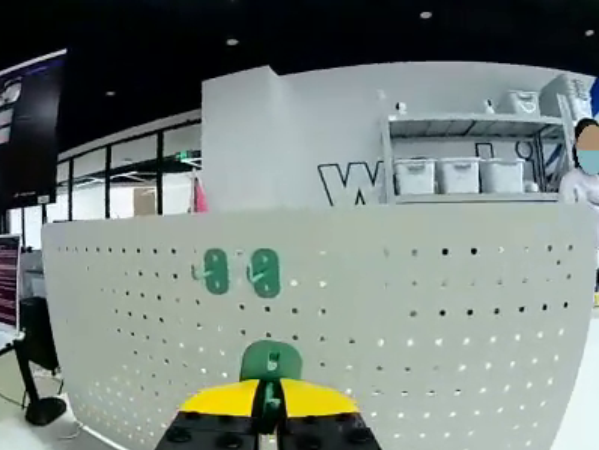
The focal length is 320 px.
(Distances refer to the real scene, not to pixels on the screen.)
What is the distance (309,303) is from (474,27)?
9.431ft

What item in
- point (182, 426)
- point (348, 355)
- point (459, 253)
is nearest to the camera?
point (182, 426)

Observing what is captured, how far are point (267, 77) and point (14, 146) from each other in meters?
2.648

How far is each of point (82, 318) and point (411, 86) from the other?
2.928 m

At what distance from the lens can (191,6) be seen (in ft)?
6.108

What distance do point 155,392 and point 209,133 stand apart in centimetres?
285.6

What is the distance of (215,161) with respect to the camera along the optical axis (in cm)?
285.9

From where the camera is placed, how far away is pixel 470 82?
242.7 centimetres

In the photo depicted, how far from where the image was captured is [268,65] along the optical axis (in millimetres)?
2767

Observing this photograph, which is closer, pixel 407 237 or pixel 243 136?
pixel 407 237

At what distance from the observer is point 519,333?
219 millimetres

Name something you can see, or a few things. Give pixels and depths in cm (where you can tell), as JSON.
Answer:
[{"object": "person", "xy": [586, 185]}, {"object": "green hook", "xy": [271, 364], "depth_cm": 11.4}]

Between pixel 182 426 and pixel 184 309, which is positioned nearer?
pixel 182 426

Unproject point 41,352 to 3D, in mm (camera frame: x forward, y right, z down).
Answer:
(1791, -2063, 1048)

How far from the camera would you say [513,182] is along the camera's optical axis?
1881 millimetres

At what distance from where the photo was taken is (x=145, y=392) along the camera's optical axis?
32.7 cm

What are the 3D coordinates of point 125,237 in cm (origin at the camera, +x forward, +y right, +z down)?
(32.4, -19.7, 1.3)

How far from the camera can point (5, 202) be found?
0.459 metres
